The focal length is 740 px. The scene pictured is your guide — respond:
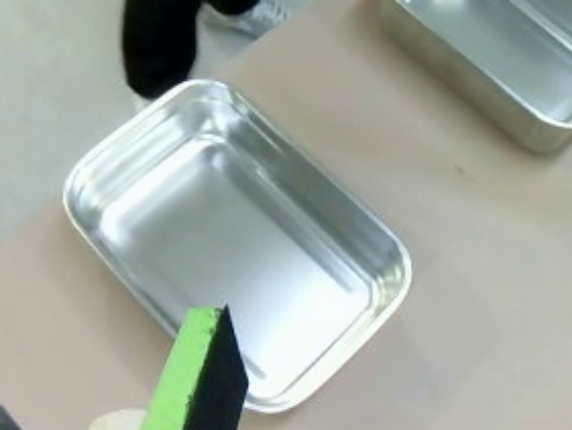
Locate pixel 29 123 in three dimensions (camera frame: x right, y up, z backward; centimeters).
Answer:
(-56.0, 18.5, -153.4)

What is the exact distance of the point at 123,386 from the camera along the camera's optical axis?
1.396 feet

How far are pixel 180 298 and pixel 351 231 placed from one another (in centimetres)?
11.2

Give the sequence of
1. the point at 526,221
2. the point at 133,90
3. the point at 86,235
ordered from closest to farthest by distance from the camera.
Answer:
the point at 86,235, the point at 526,221, the point at 133,90

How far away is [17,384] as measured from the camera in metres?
0.423

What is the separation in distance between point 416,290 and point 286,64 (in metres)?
0.185

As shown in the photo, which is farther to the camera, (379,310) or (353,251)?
(353,251)

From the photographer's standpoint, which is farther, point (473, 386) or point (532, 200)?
point (532, 200)

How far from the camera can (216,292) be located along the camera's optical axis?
0.451 m

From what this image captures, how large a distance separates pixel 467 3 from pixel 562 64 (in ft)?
0.293

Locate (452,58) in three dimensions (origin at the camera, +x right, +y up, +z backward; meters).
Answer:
(0.111, 0.105, -0.478)

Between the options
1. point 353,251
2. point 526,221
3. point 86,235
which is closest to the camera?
point 86,235

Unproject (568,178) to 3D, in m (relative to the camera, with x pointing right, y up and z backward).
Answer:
(0.199, 0.023, -0.496)

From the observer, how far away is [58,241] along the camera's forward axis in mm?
457

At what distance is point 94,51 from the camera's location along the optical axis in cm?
160.4

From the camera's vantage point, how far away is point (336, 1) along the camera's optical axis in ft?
1.776

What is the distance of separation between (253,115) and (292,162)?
0.037m

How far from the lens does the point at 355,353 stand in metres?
0.445

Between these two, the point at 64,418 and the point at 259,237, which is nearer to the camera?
the point at 64,418

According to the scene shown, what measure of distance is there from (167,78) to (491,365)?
112.8 cm

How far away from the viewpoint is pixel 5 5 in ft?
5.391

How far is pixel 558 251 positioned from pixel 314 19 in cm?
24.4

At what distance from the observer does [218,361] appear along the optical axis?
137 mm
